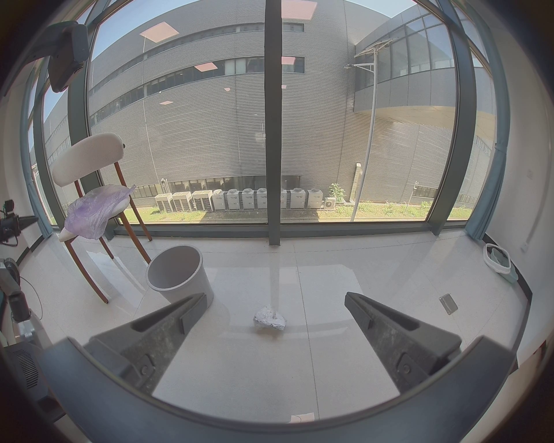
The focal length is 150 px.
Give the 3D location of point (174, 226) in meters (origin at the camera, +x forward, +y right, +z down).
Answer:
(0.962, -0.746, 0.031)

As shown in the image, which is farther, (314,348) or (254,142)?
(254,142)

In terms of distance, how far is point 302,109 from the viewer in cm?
65.6

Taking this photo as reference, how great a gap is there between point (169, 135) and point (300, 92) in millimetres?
782

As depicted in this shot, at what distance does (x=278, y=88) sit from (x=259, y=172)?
1.487 ft

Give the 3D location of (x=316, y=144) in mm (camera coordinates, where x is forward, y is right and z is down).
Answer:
(751, 216, -426)

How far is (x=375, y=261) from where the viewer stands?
756 millimetres

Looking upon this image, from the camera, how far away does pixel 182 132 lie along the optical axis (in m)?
0.70

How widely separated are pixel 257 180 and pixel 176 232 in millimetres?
669

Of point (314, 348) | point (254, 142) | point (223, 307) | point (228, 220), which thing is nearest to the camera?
point (314, 348)

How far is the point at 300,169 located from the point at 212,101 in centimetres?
62.2

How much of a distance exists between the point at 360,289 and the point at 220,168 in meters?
0.99

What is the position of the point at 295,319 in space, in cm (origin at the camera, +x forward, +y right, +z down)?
(52.3, 7.6, 38.5)

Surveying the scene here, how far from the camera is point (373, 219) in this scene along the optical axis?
3.283ft

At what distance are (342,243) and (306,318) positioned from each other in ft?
1.76

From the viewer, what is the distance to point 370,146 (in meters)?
0.74

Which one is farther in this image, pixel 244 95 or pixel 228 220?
pixel 228 220

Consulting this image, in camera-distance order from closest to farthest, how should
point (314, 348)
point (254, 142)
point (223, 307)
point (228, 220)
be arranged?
point (314, 348)
point (223, 307)
point (254, 142)
point (228, 220)

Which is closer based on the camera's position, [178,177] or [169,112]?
[169,112]

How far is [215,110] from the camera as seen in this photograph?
0.66 metres

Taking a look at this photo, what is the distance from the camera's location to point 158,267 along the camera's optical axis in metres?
0.48

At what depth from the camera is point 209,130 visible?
71.1 centimetres

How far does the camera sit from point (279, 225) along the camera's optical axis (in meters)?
0.81
